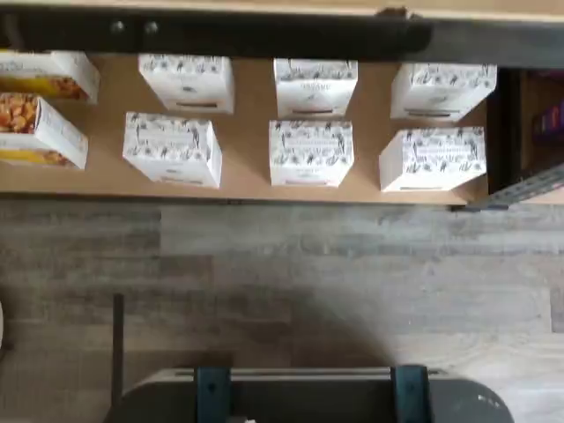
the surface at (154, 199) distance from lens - 40.3 in
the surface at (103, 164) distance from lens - 37.1 in
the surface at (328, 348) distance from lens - 39.0 in
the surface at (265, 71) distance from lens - 38.4 in
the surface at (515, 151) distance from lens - 35.7 in
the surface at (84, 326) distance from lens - 39.0 in
